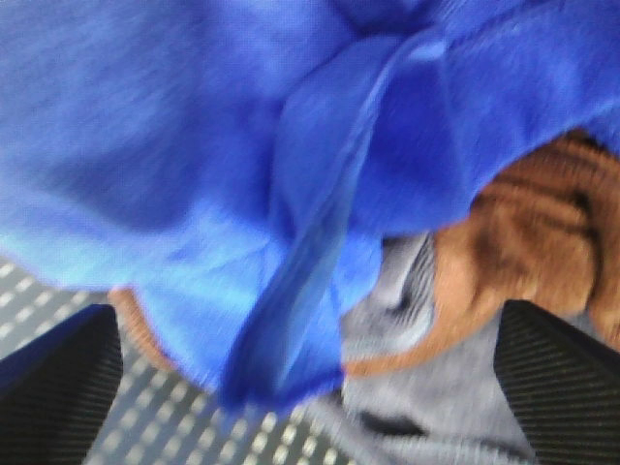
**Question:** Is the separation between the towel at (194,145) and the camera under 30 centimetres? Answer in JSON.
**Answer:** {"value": true}

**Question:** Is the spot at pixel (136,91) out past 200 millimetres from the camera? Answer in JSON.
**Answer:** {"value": false}

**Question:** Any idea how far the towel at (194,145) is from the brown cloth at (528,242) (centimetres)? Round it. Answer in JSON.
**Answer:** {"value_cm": 11}

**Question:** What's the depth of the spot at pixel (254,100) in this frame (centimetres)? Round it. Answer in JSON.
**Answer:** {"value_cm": 15}

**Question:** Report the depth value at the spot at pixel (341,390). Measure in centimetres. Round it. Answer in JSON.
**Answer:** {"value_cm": 21}

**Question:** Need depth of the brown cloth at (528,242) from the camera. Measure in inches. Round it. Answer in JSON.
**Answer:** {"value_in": 6}

